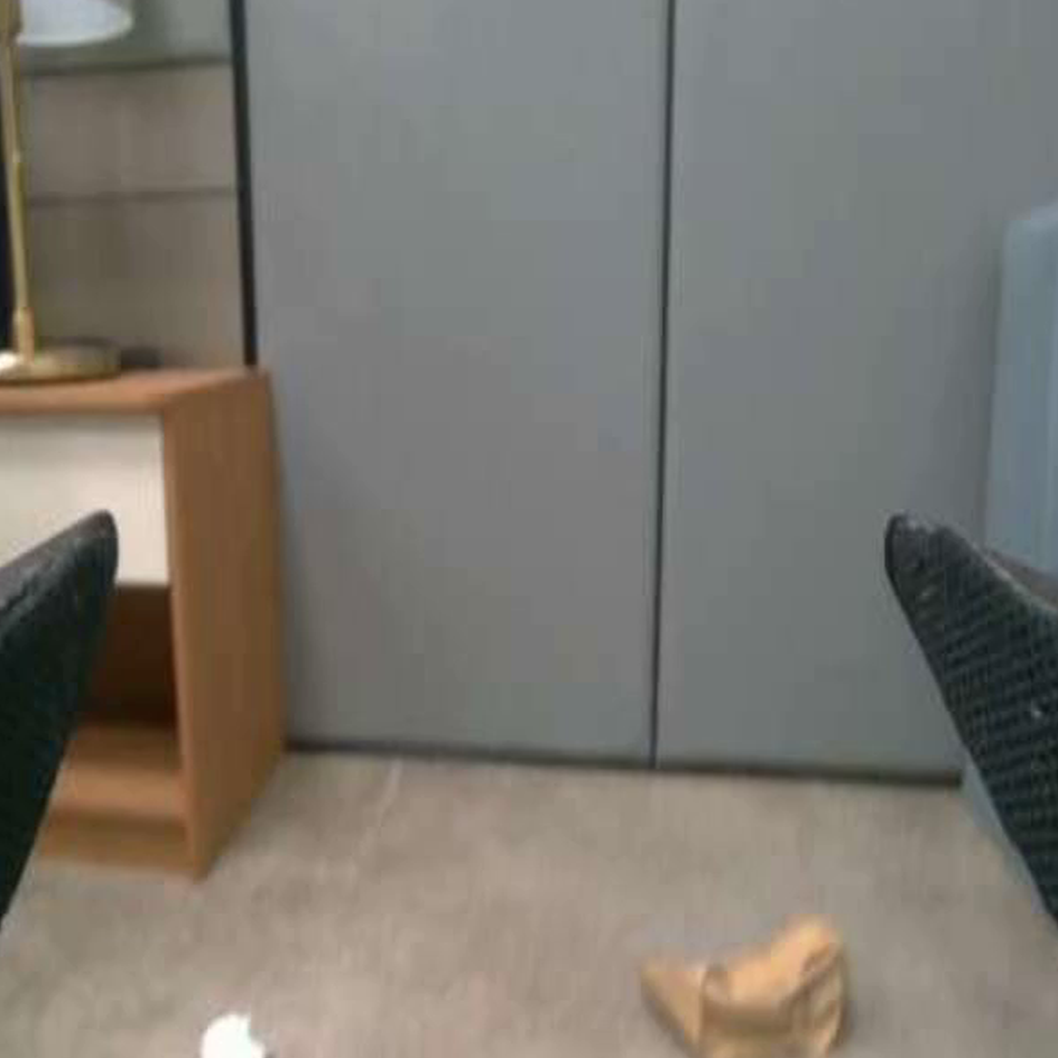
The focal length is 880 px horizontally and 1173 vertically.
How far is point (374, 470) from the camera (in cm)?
122.0
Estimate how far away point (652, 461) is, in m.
1.14
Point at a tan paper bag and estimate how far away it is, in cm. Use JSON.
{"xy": [755, 992], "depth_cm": 76.9}
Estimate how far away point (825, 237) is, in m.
1.05
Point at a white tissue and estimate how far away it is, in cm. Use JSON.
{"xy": [235, 1049], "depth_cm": 76.7}
